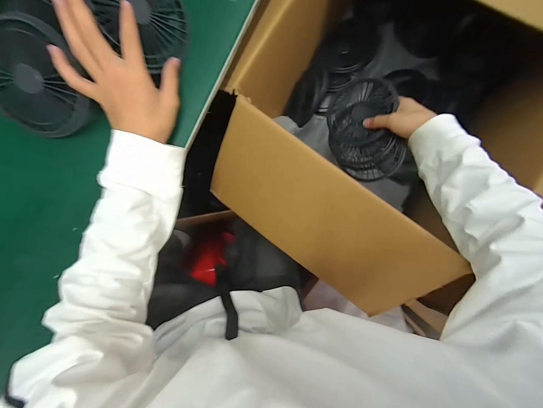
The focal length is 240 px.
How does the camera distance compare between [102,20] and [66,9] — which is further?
[102,20]

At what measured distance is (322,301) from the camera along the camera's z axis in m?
0.748

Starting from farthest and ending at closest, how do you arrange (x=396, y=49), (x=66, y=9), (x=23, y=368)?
(x=396, y=49) → (x=66, y=9) → (x=23, y=368)

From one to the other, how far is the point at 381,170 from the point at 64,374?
21.39 inches

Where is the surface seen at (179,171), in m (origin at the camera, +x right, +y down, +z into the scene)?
(-0.130, -0.046, 0.339)

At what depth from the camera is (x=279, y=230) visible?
20.18 inches

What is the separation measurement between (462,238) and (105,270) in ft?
1.516

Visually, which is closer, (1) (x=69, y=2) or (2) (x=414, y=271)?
(1) (x=69, y=2)

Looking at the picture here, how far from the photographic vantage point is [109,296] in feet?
0.939

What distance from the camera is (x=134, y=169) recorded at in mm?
319

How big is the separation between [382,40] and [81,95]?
71.0 centimetres

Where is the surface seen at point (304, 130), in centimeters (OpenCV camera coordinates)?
(9.0, -20.1, 65.7)

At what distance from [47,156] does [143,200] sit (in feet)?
0.608

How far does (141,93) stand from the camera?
0.291 m

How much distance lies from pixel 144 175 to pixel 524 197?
475mm

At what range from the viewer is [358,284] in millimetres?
453

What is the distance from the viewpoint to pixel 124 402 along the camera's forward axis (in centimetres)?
22.6

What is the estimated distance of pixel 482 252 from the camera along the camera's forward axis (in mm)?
303

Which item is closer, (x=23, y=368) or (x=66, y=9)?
(x=23, y=368)

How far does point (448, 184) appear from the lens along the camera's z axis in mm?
345

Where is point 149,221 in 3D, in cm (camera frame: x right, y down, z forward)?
(-16.6, 2.4, 32.7)

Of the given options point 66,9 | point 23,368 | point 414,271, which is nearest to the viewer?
point 23,368

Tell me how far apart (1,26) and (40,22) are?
41mm
